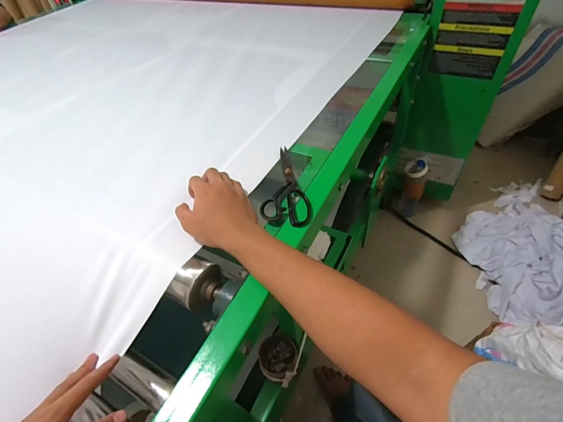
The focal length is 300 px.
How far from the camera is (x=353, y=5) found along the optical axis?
115.5 centimetres

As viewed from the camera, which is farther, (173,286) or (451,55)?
(451,55)

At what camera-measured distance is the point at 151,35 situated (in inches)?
46.16

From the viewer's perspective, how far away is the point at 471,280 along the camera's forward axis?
123.6 cm

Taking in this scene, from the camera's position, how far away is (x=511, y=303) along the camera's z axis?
1102 millimetres

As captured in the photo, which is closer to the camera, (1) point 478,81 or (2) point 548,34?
(1) point 478,81

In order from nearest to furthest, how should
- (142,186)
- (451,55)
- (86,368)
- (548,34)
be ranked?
(86,368)
(142,186)
(451,55)
(548,34)

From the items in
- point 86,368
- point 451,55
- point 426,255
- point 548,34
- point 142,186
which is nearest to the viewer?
point 86,368

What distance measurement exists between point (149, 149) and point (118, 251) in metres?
0.25

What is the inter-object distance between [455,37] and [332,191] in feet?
2.66

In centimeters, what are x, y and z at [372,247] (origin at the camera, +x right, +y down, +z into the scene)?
(42.1, 16.8, 140.4)

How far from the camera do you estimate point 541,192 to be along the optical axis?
4.856 ft

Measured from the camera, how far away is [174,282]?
440mm

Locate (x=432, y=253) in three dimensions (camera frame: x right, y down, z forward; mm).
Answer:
(664, 188, 1327)

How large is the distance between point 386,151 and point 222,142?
939 millimetres

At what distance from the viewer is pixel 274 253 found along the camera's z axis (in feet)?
1.29

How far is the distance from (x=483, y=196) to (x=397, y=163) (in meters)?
0.50

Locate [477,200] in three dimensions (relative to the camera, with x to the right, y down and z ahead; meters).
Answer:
(0.953, -0.051, 1.471)

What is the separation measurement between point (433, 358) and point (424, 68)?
105.8cm

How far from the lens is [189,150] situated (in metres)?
0.61

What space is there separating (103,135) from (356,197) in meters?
0.79

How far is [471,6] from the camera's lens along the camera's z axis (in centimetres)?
89.3

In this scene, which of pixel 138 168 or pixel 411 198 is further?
pixel 411 198
